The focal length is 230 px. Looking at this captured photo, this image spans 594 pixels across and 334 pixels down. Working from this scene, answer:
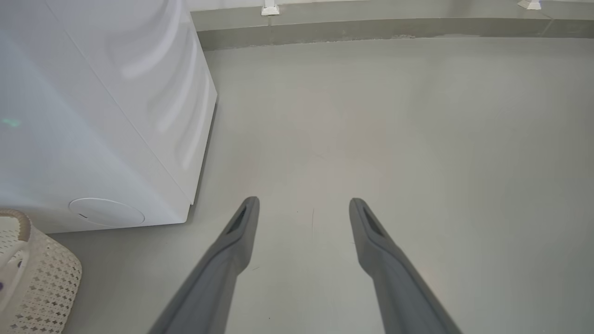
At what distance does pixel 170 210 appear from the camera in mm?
363

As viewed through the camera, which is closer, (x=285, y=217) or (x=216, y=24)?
(x=285, y=217)

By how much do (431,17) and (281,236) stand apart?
948 millimetres

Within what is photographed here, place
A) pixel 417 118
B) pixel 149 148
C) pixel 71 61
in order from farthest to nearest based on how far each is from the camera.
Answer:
1. pixel 417 118
2. pixel 149 148
3. pixel 71 61

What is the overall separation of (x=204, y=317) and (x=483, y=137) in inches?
25.84

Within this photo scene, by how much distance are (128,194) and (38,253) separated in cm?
14.4

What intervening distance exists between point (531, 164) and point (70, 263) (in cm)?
87.3

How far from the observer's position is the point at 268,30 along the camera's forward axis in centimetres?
83.8

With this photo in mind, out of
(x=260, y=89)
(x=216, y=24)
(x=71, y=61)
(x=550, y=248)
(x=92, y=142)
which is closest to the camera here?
(x=71, y=61)

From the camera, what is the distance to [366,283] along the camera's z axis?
0.345 meters

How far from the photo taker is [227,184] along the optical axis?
0.471m

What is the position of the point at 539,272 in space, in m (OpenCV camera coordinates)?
(0.381, 0.166, 0.336)

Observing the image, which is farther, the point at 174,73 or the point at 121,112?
the point at 174,73

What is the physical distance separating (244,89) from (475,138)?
613mm

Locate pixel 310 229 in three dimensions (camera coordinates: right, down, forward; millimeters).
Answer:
(27, 110, 402)

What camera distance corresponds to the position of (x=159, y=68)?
0.348 m

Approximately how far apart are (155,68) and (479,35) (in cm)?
110.7

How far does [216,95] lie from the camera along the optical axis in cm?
62.9

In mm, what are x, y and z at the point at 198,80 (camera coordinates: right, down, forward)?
(-210, -189, 503)

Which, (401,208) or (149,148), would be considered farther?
(401,208)

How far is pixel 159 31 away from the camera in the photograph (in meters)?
0.351

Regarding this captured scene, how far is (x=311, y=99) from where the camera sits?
2.106 feet

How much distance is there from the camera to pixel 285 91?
0.676 meters
